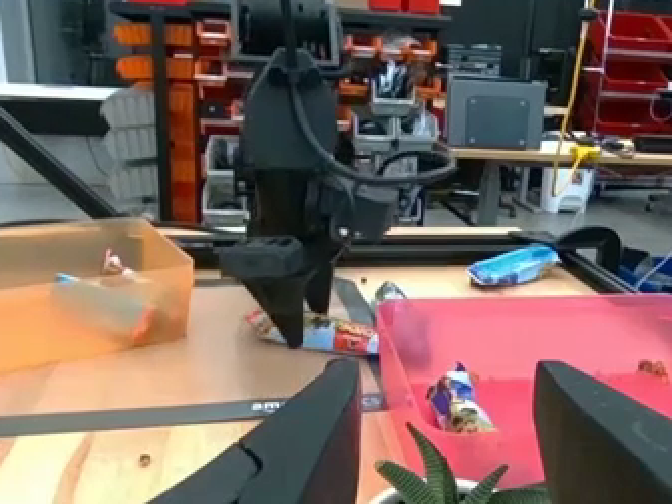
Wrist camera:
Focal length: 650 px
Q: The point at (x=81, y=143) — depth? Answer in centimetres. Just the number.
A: 413.9
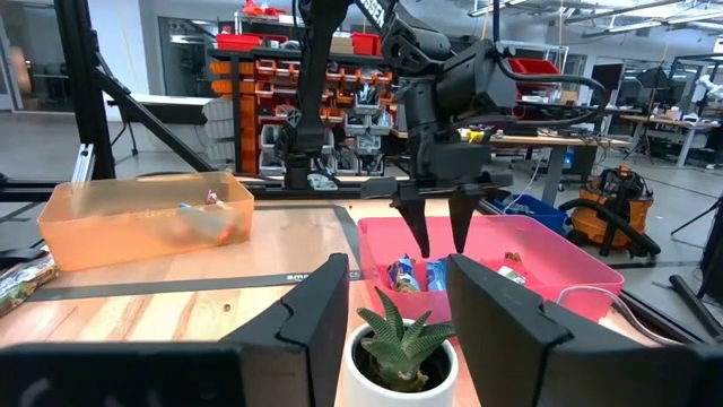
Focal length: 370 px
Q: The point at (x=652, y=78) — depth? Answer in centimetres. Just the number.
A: 487.0
